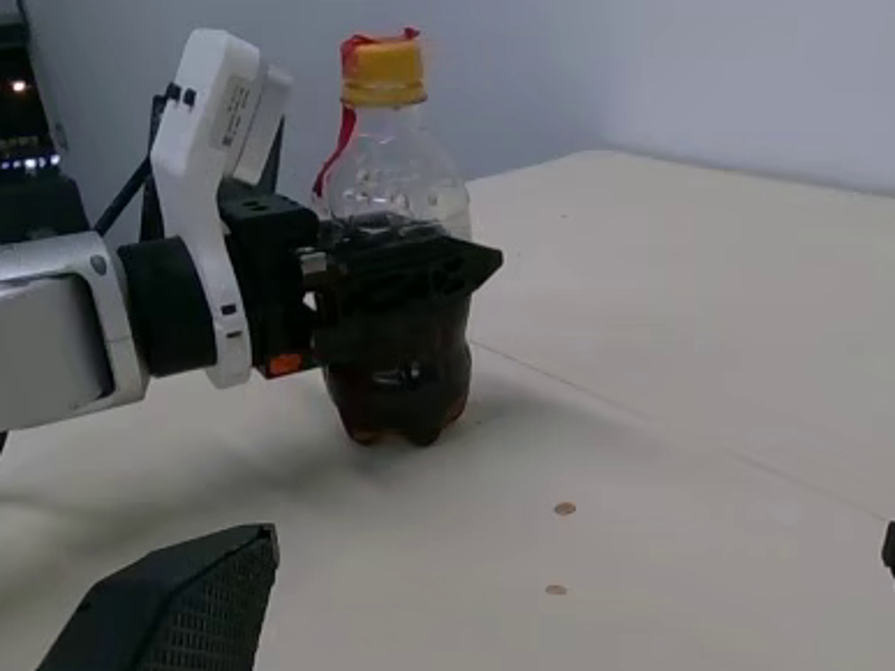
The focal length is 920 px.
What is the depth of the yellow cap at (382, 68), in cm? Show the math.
Real span ≈ 3.1 cm
Edge pixels: (343, 72), (421, 66)
Apparent span = √((421 − 343)² + (72 − 66)²) = 78 px
Depth = focal length × real span / apparent span = 920 × 3.1 / 78 = 36.6 cm
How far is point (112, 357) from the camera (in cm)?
30.2
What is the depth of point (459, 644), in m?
0.276
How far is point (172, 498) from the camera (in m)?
0.367
